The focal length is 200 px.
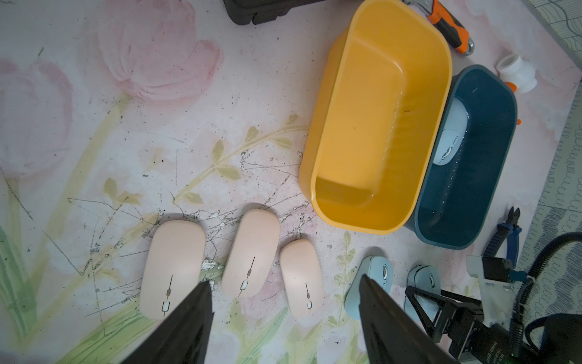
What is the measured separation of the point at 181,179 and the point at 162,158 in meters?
0.03

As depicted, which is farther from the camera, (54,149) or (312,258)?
(312,258)

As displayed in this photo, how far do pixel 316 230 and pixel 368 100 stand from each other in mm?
195

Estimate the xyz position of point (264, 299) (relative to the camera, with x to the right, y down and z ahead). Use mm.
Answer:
(-32, 165, 294)

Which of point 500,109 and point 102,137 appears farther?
point 500,109

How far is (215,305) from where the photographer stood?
0.884 feet

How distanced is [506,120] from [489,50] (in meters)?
0.14

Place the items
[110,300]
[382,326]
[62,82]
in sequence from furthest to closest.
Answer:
[110,300], [62,82], [382,326]

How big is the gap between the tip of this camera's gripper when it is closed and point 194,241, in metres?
0.17

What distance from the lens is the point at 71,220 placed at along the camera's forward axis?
0.21 metres

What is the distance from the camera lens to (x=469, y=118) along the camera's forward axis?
36.9 cm

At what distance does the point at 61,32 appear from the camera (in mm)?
184

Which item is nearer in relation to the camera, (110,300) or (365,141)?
(110,300)

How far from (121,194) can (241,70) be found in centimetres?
18.4

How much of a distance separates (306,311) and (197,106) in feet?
0.97

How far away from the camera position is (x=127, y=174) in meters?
0.22

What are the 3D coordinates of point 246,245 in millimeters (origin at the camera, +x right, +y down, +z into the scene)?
(-50, 78, 248)

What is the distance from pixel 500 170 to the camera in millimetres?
324

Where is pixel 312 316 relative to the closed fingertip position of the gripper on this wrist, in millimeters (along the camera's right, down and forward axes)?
(41, 158, 232)

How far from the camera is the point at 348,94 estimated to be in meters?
0.29

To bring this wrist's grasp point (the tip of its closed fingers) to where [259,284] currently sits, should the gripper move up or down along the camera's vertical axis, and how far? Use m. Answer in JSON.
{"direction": "down", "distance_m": 0.079}

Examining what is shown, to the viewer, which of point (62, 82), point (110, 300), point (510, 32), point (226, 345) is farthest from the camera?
point (510, 32)

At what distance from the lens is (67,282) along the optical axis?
0.694 feet

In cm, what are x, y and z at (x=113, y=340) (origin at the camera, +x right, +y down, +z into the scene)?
(-19.9, 17.6, 23.4)

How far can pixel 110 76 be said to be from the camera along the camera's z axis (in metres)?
0.20

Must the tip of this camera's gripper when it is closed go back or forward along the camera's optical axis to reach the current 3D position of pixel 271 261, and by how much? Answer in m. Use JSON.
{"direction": "forward", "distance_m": 0.169}

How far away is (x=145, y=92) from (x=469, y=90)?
45.3 cm
